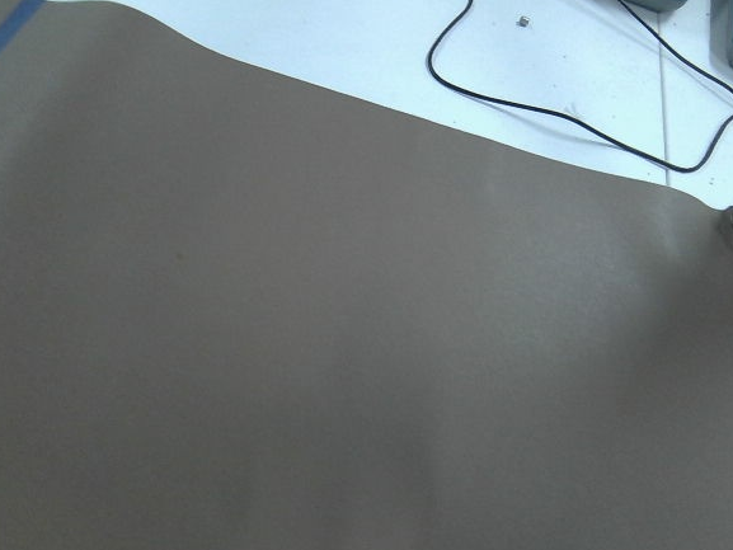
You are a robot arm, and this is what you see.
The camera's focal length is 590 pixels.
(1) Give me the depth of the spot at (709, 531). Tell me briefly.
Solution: 21.9 centimetres.
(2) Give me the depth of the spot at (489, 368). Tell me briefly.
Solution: 23.8 centimetres.
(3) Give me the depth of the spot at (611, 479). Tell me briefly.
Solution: 22.3 centimetres.
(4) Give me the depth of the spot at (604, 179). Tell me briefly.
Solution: 29.7 centimetres.
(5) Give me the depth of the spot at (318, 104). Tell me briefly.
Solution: 29.3 centimetres.
